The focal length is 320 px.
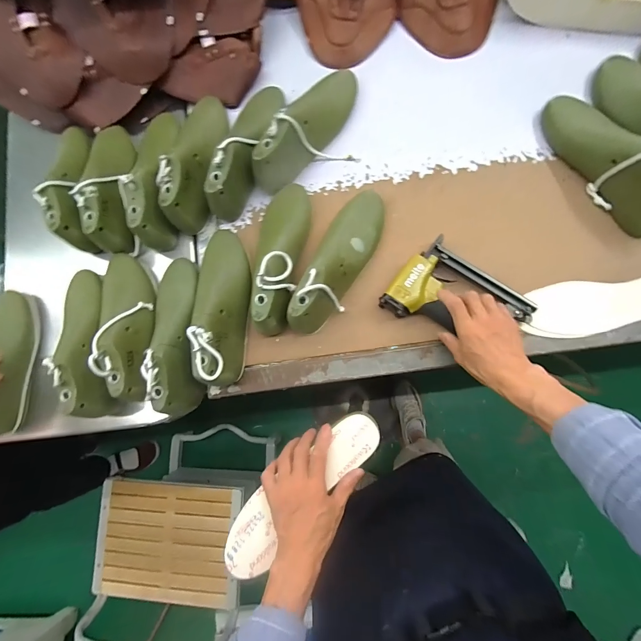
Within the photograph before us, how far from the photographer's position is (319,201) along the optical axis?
571 mm

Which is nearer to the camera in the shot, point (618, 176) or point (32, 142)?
point (618, 176)

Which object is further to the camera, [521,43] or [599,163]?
[521,43]

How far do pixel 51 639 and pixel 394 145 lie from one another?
5.971 ft

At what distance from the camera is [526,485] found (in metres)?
1.120

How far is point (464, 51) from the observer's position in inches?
22.64

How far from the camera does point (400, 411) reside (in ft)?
3.796

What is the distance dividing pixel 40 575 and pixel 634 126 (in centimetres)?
247.8

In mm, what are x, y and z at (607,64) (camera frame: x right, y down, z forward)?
(464, -413, 523)

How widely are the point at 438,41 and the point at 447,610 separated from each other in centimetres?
84.2

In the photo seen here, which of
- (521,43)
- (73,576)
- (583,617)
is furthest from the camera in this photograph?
(73,576)

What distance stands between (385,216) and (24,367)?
0.698m

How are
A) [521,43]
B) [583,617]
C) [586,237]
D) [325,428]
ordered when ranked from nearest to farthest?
[325,428] → [586,237] → [521,43] → [583,617]

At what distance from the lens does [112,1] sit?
0.538 meters

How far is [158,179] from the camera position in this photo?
0.508 metres

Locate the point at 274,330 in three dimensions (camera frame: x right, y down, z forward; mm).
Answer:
(-72, 15, 509)

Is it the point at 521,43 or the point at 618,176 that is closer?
the point at 618,176

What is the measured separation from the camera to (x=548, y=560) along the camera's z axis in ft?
3.547

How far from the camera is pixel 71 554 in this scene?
156.7cm

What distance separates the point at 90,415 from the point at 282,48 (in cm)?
72.9

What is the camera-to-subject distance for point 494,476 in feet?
3.773

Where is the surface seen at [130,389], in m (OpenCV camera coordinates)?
(-0.292, 0.106, 0.499)

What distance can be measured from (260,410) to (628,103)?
63.59 inches
